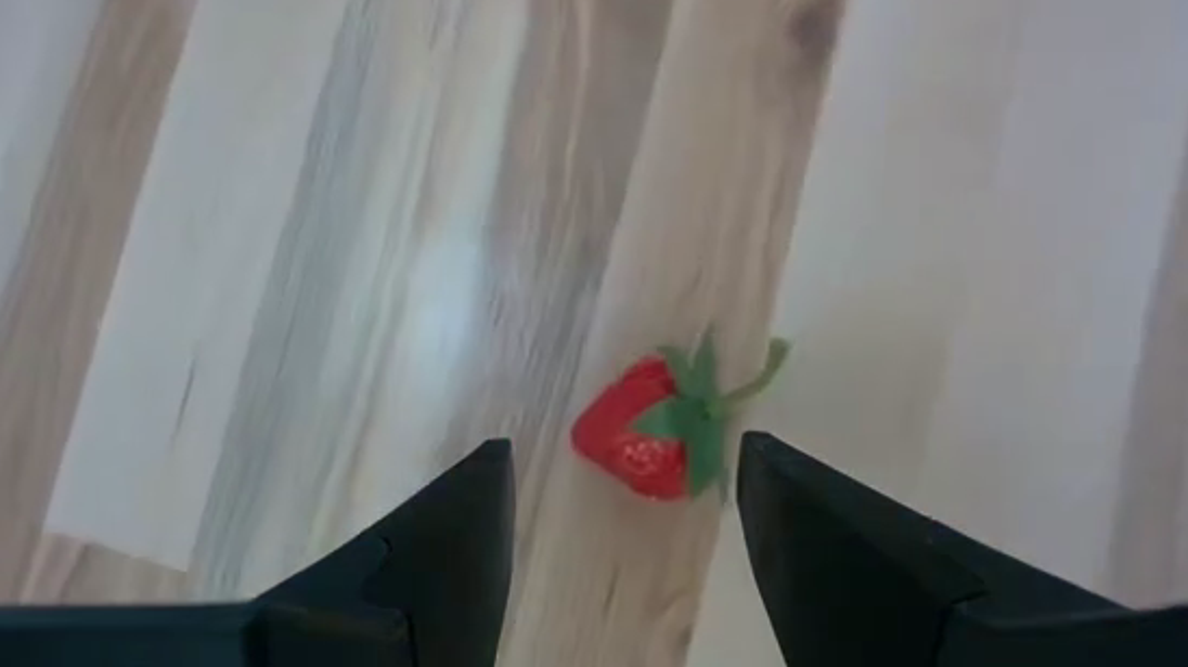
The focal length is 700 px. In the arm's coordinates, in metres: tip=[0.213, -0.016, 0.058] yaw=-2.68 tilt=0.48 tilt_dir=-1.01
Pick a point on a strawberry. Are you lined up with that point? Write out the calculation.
Strawberry: at (649, 436)
Going straight down, the gripper lands at: (613, 457)
Offset right in the picture ≈ 0.009 m
Offset up in the picture ≈ 0.004 m
Picture right, in the arm's axes = (cos(yaw), sin(yaw)) = (cos(-2.68), sin(-2.68)) = (-0.895, -0.445)
Picture up, in the arm's axes = (-sin(yaw), cos(yaw)) = (0.445, -0.895)
Move = offset right · picture right + offset up · picture up = 0.009 · (-0.895, -0.445) + 0.004 · (0.445, -0.895) = (-0.006, -0.008) m
New position = tip + move = (0.213, -0.016) + (-0.006, -0.008) = (0.207, -0.024) m
Distance to move = √((-0.006)² + (-0.008)²) = 0.010 m
Lined up (within 0.02 m)? 0.010 < 0.02, so yes
